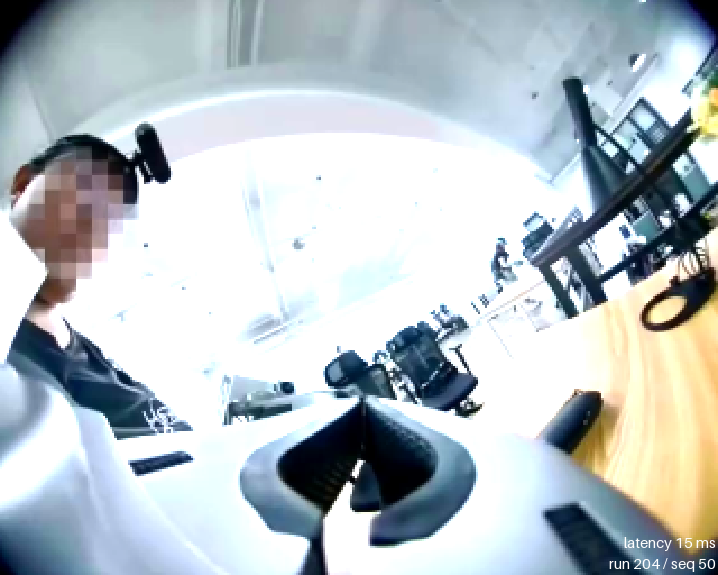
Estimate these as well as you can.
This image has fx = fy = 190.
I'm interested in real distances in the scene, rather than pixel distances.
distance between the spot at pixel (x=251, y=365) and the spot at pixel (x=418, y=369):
4.7 metres.
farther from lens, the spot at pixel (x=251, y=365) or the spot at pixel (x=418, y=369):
The spot at pixel (x=251, y=365).
